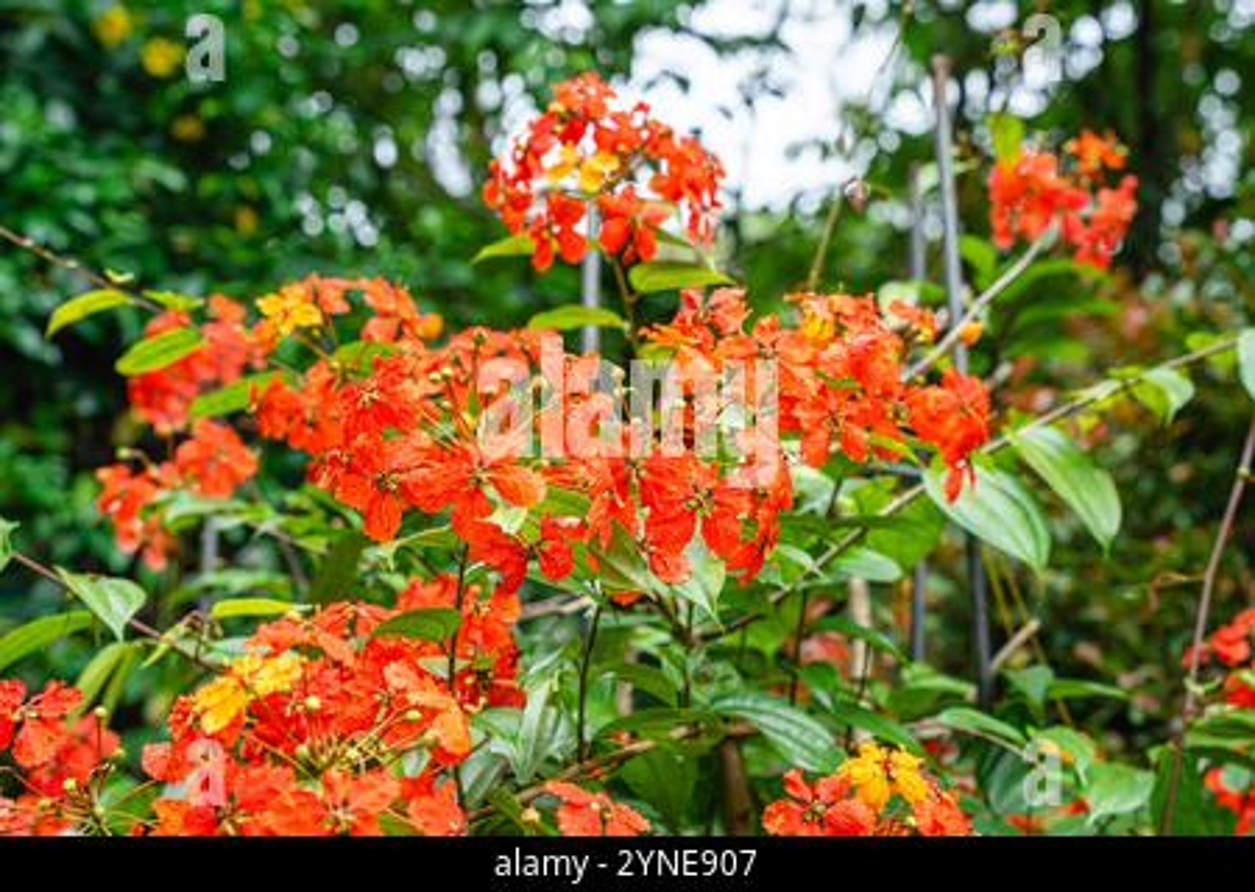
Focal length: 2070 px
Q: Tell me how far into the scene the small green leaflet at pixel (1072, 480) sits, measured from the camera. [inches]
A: 43in
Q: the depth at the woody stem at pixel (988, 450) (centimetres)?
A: 114cm
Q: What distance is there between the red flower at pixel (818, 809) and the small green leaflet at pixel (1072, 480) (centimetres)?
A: 30cm
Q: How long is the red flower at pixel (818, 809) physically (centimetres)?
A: 5cm
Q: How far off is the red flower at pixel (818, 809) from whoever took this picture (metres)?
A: 0.88m
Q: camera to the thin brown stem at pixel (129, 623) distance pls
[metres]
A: 1.00m
